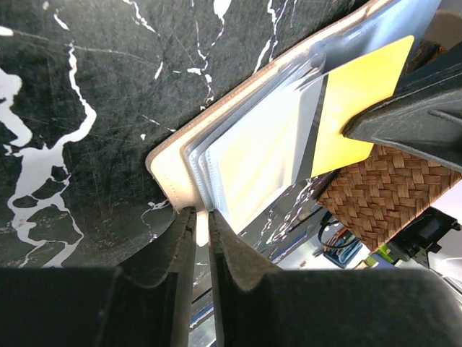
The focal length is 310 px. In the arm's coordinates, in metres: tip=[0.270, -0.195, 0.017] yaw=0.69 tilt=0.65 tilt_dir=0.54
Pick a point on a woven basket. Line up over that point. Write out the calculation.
Woven basket: at (382, 191)
Where the gripper would land: (200, 213)
Offset right in the image ≈ 0.183 m
Offset up in the image ≈ -0.112 m (measured in the arm's xy plane; from this camera angle, the point appears above the landing spot)
Image right, in the arm's axes = (cos(yaw), sin(yaw)) = (cos(0.69), sin(0.69)) = (0.771, 0.637)
Image up, in the arm's axes = (-sin(yaw), cos(yaw)) = (-0.637, 0.771)
Move = offset right × image right + offset up × image up = 0.183 × (0.771, 0.637) + (-0.112) × (-0.637, 0.771) = (0.212, 0.030) m
Target = tip + move = (0.270, -0.195) + (0.212, 0.030) = (0.482, -0.165) m
Distance to move = √(0.212² + 0.030²) = 0.214 m
Already lined up (within 0.02 m)? 0.214 ≥ 0.02, so no
